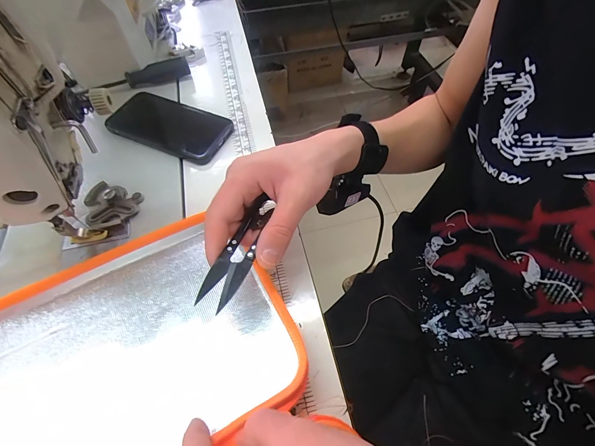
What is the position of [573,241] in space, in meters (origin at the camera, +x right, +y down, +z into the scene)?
(0.173, 0.012, 0.188)

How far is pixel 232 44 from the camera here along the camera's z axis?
512 millimetres

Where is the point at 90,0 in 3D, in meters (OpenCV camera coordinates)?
(-0.227, -0.244, 0.328)

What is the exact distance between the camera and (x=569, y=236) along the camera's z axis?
7.39 inches

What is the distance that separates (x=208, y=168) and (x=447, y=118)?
28.6 centimetres

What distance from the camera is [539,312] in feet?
0.890

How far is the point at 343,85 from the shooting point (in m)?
1.631

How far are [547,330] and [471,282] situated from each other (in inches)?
3.35

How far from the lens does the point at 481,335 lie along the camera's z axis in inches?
14.54

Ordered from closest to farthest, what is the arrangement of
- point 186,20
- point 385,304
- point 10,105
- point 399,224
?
1. point 10,105
2. point 385,304
3. point 399,224
4. point 186,20

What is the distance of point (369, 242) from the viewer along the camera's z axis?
104.1 centimetres

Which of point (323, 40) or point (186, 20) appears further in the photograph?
point (323, 40)

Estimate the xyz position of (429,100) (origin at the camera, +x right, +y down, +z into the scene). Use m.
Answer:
(0.158, -0.147, 0.359)

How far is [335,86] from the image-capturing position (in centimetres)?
161.1

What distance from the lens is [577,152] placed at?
0.161 m

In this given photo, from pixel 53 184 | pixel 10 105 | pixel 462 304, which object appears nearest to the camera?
pixel 10 105

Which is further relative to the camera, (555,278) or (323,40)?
(323,40)

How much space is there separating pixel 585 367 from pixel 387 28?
1.723m

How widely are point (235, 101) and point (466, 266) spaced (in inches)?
14.52

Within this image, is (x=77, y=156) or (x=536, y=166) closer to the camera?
(x=536, y=166)

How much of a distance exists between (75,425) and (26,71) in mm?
267

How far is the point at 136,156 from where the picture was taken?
14.33 inches

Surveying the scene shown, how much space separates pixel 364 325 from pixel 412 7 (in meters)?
1.384
